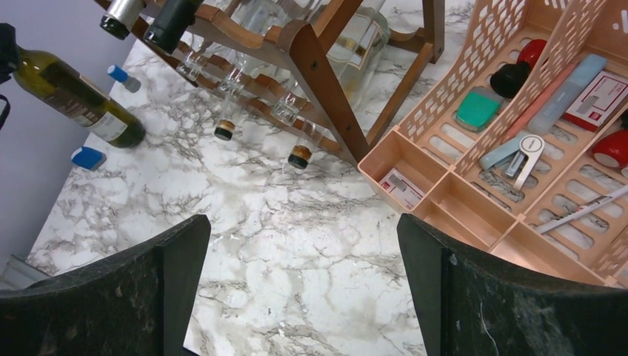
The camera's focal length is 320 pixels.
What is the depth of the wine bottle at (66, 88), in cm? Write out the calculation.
Actual size: about 7.1 cm
Edge pixels: (53, 108), (77, 72)
Size in pixels = sqrt((77 - 53)^2 + (108 - 72)^2) = 43 px
Depth = focal length * actual size / size in pixels = 320 * 7.1 / 43 = 52.8 cm
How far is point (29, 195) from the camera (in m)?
0.690
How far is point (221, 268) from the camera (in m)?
0.500
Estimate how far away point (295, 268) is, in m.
0.458
